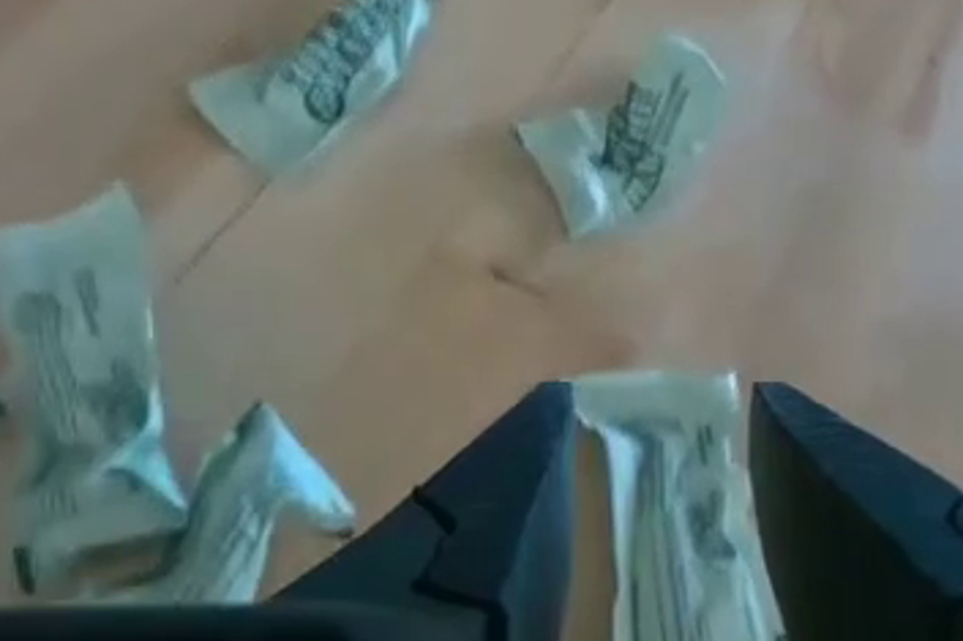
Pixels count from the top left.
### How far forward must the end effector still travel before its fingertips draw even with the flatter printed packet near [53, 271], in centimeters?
Around 3.2 centimeters to go.

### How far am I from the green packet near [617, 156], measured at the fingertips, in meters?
Close to 0.089 meters.

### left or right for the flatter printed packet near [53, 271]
Left for the flatter printed packet near [53, 271].

